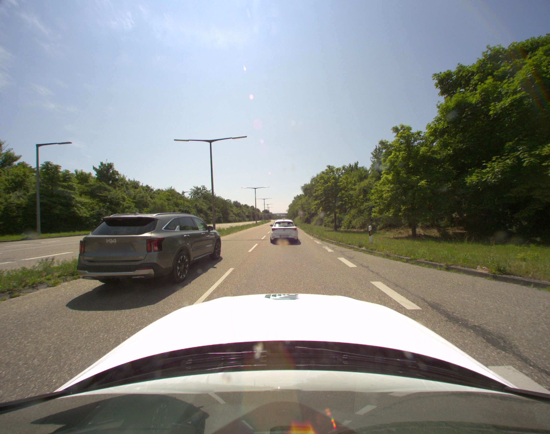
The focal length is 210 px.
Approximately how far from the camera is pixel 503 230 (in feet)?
39.8

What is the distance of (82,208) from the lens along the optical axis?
26.1 meters

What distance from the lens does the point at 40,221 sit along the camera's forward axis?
74.6ft

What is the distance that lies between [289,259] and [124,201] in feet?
142

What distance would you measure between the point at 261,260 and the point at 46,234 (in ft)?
96.8

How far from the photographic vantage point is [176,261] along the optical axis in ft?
15.6

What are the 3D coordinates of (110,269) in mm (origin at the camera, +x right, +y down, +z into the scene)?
(-2802, 880, 3421)

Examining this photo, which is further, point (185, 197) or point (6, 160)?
point (185, 197)

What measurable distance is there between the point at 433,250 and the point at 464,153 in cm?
828

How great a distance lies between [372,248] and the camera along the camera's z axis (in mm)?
8727

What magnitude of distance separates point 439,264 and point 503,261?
1.41 meters

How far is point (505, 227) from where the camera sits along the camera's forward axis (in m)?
12.3

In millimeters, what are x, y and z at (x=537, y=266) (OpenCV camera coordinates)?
(6145, 1177, 4886)

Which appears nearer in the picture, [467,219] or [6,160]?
[467,219]

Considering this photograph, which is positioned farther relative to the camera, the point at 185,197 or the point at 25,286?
the point at 185,197

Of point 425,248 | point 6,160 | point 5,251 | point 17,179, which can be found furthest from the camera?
point 6,160

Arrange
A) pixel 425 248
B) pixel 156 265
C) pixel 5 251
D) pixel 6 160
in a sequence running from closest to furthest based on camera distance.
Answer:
pixel 156 265
pixel 425 248
pixel 5 251
pixel 6 160

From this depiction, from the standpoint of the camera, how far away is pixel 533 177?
10102 mm

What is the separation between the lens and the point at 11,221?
68.6ft

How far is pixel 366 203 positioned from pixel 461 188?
10.5 metres

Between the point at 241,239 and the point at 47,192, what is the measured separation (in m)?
25.0

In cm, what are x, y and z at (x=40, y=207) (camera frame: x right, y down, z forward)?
(-2646, -95, 2287)

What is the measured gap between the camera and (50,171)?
23935mm
